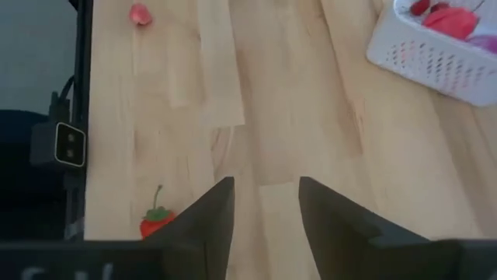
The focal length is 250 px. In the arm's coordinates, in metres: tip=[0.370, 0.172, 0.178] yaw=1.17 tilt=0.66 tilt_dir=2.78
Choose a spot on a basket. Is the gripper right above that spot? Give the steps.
Basket: pixel (432, 58)
Going straight down, the gripper lands at: (260, 206)
Gap right in the image ~ 0.198 m
Gap up in the image ~ 0.163 m
Image right, in the arm's axes = (cos(yaw), sin(yaw)) = (cos(1.17), sin(1.17)) = (0.390, 0.921)
Image up, in the arm's axes = (-sin(yaw), cos(yaw)) = (-0.921, 0.390)
Move = gap right * image right + gap up * image up = 0.198 * (0.390, 0.921) + 0.163 * (-0.921, 0.390) = (-0.073, 0.246) m
New position = tip + move = (0.370, 0.172) + (-0.073, 0.246) = (0.297, 0.418) m
Length of the move = sqrt((-0.073)**2 + 0.246**2) = 0.257 m
Lined up (within 0.02 m)? 0.257 >= 0.02, so no
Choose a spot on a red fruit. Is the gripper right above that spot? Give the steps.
Red fruit: pixel (140, 16)
Going straight down, the gripper lands at: (260, 206)
Gap right in the image ~ -0.160 m
Gap up in the image ~ 0.247 m
Image right, in the arm's axes = (cos(yaw), sin(yaw)) = (cos(1.17), sin(1.17)) = (0.390, 0.921)
Image up, in the arm's axes = (-sin(yaw), cos(yaw)) = (-0.921, 0.390)
Move = gap right * image right + gap up * image up = -0.160 * (0.390, 0.921) + 0.247 * (-0.921, 0.390) = (-0.290, -0.051) m
New position = tip + move = (0.370, 0.172) + (-0.290, -0.051) = (0.080, 0.121) m
Length of the move = sqrt((-0.290)**2 + (-0.051)**2) = 0.294 m
Lined up (within 0.02 m)? 0.294 >= 0.02, so no
